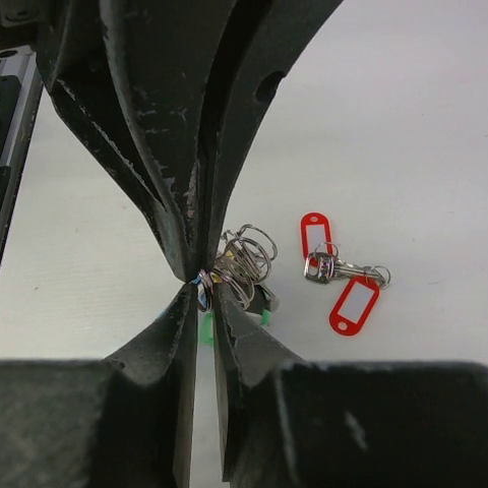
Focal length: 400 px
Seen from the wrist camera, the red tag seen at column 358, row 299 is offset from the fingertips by 0.10 m to the right.
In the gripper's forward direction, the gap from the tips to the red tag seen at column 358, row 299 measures 0.06 m.
